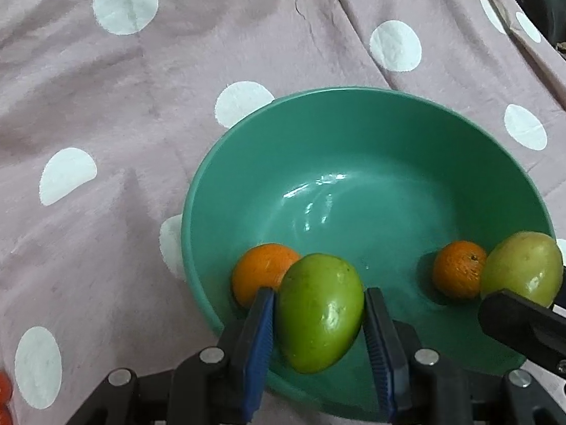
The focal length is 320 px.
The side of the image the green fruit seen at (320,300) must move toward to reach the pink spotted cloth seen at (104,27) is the left.
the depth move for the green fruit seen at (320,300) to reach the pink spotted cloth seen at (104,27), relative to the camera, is farther
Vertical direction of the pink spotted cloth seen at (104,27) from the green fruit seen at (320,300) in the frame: up
